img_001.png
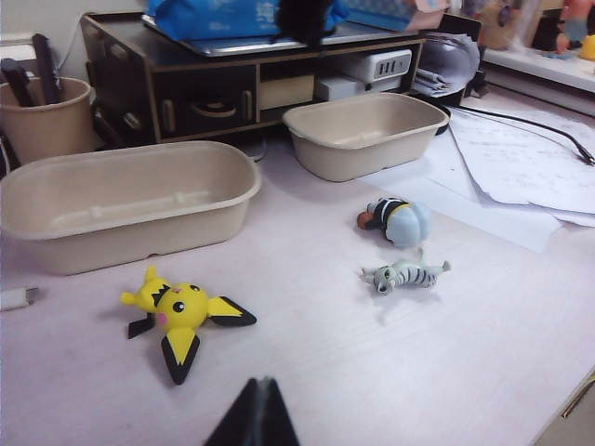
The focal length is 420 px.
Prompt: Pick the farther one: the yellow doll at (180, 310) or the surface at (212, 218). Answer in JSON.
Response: {"result": "surface at (212, 218)"}

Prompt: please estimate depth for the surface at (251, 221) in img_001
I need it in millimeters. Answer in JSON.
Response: {"result_mm": 368}

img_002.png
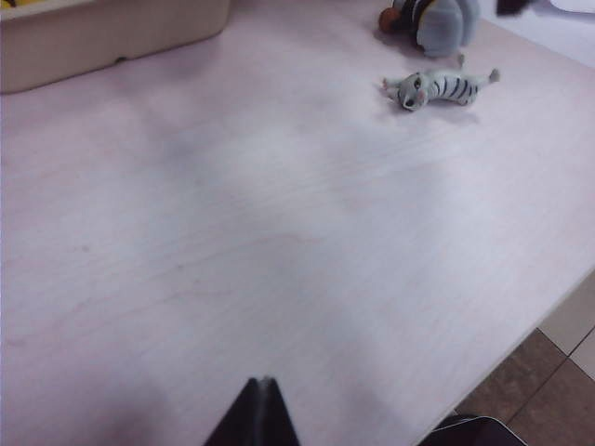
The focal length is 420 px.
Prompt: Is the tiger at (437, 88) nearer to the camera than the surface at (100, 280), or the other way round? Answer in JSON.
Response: {"result": "surface at (100, 280)"}

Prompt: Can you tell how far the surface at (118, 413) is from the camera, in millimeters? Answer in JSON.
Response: {"result_mm": 139}

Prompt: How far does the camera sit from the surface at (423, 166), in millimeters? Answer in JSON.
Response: {"result_mm": 217}

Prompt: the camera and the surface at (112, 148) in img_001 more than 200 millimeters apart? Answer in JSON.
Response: {"result": true}

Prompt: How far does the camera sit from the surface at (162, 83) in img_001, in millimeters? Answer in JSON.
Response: {"result_mm": 357}

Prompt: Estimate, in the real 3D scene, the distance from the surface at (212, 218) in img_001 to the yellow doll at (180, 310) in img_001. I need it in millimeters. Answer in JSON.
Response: {"result_mm": 86}

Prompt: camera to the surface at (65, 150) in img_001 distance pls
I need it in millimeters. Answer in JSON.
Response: {"result_mm": 346}

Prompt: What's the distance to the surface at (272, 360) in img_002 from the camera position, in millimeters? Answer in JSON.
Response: {"result_mm": 153}

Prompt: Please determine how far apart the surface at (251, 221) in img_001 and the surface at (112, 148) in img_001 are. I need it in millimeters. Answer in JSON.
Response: {"result_mm": 206}

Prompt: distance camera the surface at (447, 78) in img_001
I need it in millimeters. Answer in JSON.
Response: {"result_mm": 563}

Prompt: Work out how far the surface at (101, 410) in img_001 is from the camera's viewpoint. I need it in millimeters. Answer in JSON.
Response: {"result_mm": 222}

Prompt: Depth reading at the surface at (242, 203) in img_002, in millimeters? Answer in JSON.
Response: {"result_mm": 193}

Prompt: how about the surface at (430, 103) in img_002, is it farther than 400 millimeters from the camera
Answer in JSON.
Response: {"result": false}

